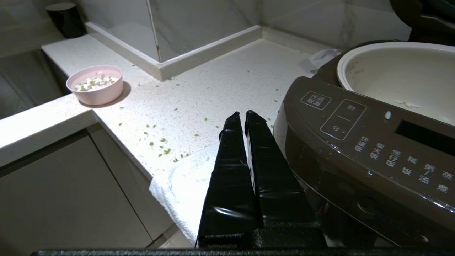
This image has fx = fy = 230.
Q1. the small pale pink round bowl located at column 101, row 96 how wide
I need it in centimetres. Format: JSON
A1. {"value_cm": 11.9}

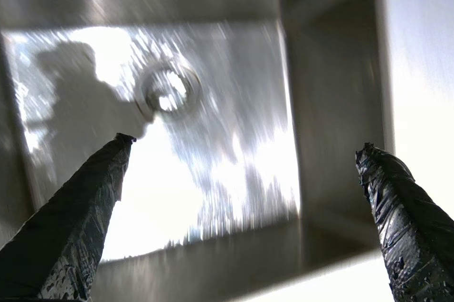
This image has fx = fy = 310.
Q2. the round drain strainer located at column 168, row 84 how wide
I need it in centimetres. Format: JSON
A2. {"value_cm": 10.4}

